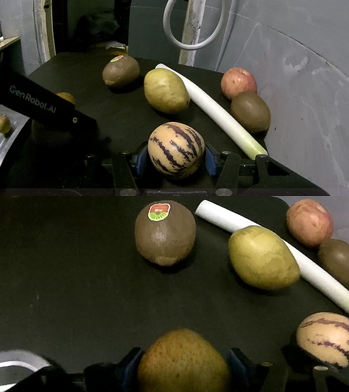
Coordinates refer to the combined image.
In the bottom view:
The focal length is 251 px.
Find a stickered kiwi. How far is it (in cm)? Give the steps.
Pixel: (164, 232)
Opposite edges: (134, 233), (196, 233)
Apparent size = 196 − 134 = 62 px
Physical size ≈ 5.3 cm
Depth = focal length × physical size ÷ apparent size = 251 × 5.3 ÷ 62 = 21.5 cm
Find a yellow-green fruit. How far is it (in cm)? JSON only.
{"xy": [262, 257], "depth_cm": 20.1}
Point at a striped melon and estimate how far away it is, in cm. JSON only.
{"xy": [328, 340], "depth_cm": 16.0}
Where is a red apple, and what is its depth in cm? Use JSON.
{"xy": [309, 222], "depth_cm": 27.5}
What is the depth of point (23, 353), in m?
0.141
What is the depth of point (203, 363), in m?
0.122
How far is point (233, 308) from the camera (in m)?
0.219
